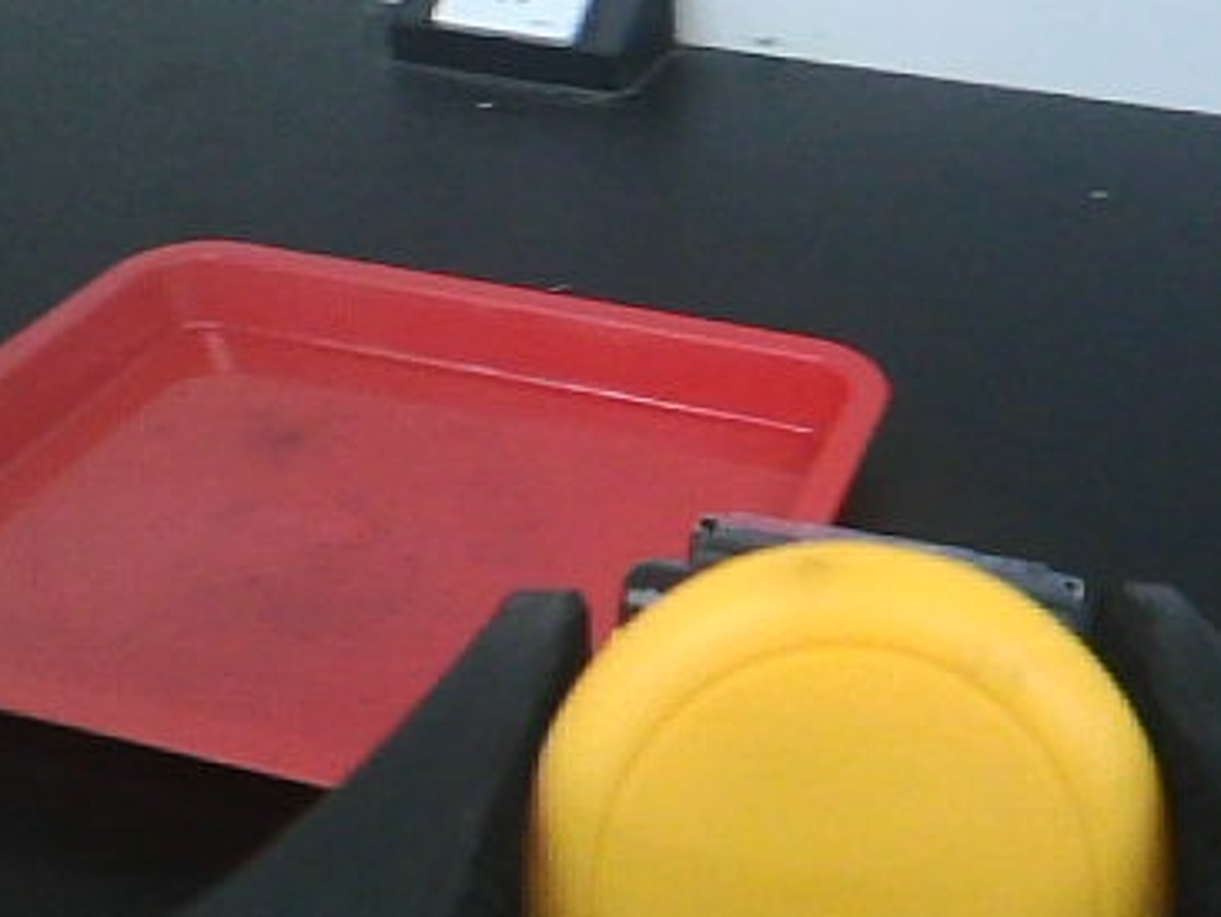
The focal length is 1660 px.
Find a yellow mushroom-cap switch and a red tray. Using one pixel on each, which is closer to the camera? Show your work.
Yellow mushroom-cap switch: at (851, 861), depth ≈ 9.4 cm
Red tray: at (225, 503), depth ≈ 60.9 cm
Depths: 9.4 < 60.9
Closer to the camera: yellow mushroom-cap switch
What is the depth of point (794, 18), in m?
1.01
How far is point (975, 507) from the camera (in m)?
0.62
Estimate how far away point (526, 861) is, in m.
0.10
